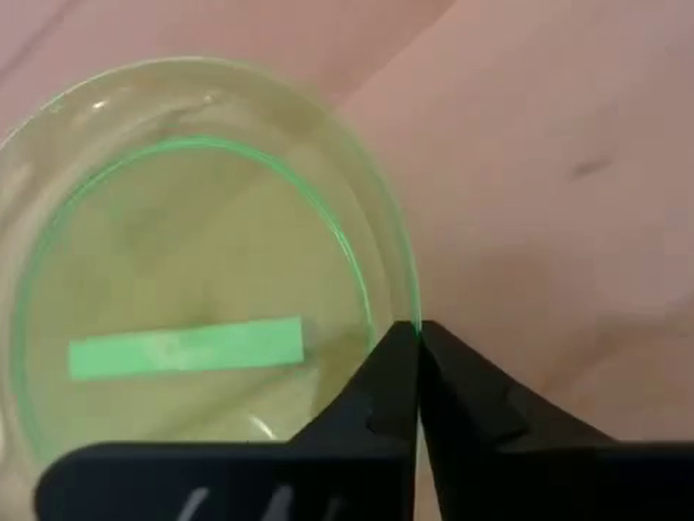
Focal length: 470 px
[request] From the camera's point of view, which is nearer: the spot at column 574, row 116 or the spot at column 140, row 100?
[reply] the spot at column 574, row 116
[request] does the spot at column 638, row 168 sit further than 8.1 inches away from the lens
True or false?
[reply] false
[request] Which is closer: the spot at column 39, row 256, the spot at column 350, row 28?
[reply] the spot at column 350, row 28
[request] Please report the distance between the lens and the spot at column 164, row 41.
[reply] 5.9 inches
